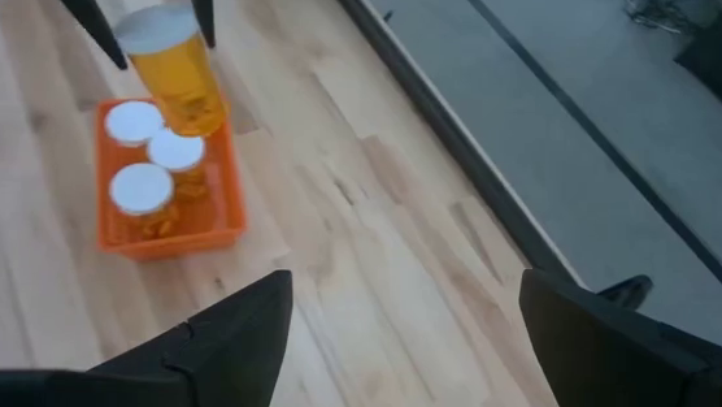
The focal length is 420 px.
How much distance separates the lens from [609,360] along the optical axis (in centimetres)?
7.1

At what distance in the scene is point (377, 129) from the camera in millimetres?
508

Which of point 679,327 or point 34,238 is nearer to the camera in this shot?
point 34,238

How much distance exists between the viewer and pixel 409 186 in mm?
476

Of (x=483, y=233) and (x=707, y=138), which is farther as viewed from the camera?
(x=707, y=138)

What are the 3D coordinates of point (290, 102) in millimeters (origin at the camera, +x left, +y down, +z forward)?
(84, -119, 502)

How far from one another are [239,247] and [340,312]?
11.4 cm

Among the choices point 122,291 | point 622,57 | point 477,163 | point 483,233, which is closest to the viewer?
point 122,291

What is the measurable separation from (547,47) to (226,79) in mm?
2092

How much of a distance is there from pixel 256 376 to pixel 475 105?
187.6 centimetres

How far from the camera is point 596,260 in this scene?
5.041 feet

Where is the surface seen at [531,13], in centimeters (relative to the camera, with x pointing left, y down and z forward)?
(-92.4, -102.5, 227.2)

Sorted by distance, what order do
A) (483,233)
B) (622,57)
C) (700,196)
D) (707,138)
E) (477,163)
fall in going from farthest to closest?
(622,57)
(707,138)
(700,196)
(477,163)
(483,233)

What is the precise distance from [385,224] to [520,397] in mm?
209

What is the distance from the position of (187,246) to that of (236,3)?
1.204ft

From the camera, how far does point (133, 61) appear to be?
228 millimetres

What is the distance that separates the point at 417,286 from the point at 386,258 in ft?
0.14

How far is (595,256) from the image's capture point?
1545 mm

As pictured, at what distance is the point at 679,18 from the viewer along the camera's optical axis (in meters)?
2.51

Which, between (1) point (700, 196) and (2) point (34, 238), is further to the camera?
(1) point (700, 196)

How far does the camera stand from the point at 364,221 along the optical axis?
0.44 meters

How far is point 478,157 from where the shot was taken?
496 mm

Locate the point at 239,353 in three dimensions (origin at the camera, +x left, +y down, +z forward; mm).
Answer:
(21, 26, 74)
